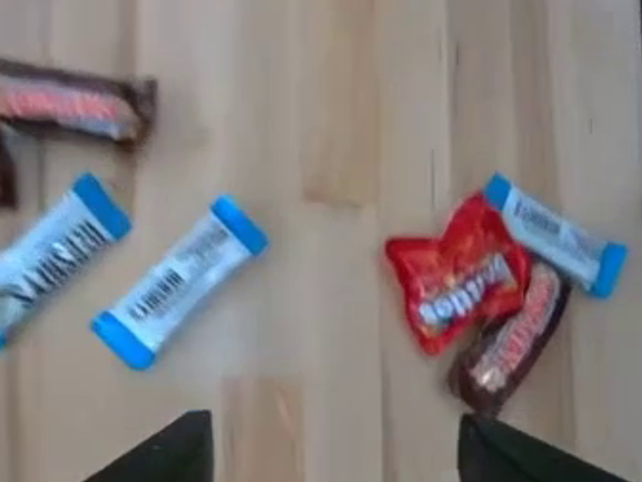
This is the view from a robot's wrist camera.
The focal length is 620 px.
Q1. Should the end effector go left or right so it's aligned with the red pack at (461, 270)?
A1. Right.

Q2. How much farther forward along the tool axis is the red pack at (461, 270) than the fingertips in millimetres?
A2. 226 mm.

